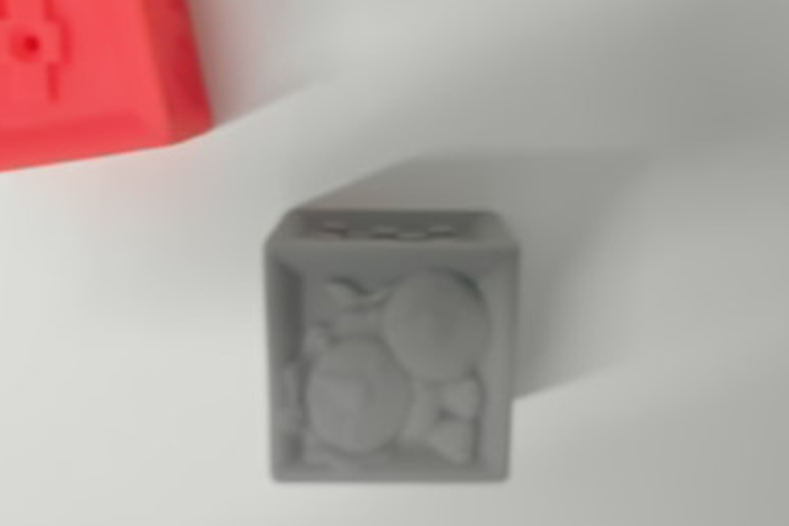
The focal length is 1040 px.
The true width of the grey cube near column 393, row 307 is 52 mm.
